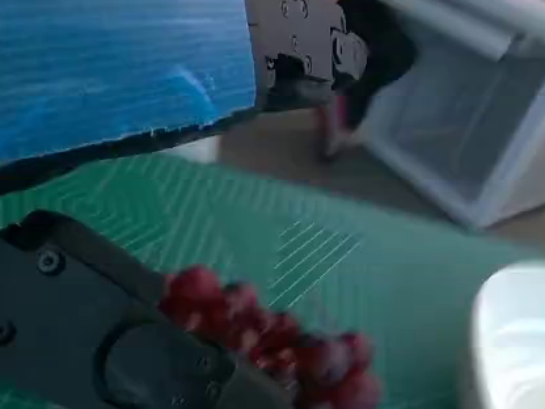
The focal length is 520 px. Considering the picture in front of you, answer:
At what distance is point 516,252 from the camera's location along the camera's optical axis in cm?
41.6

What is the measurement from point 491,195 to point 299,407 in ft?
5.227

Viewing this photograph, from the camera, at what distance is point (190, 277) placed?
0.222 m

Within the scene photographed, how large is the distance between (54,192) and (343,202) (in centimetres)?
21.5

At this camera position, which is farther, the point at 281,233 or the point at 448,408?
the point at 281,233

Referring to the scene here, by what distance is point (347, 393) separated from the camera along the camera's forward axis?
0.199m

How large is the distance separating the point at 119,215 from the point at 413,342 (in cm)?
19.9

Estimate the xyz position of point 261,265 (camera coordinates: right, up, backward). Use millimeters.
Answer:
(-7, -39, -326)

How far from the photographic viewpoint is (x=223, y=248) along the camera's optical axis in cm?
33.1

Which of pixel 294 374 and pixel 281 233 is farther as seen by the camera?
pixel 281 233

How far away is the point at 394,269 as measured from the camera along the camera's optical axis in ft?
1.170

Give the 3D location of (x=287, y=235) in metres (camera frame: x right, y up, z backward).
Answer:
(0.010, -0.022, -0.359)

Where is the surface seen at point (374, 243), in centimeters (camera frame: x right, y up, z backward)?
(7.4, -2.8, -37.6)

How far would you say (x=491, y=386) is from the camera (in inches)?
11.04

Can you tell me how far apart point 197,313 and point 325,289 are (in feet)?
0.418

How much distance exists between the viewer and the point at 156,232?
0.326 meters

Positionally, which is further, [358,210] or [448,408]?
[358,210]

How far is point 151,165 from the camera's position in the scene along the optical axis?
38.9 cm

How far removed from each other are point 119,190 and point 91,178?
0.023m

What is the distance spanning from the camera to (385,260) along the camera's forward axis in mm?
363

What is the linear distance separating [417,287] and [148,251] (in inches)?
7.03
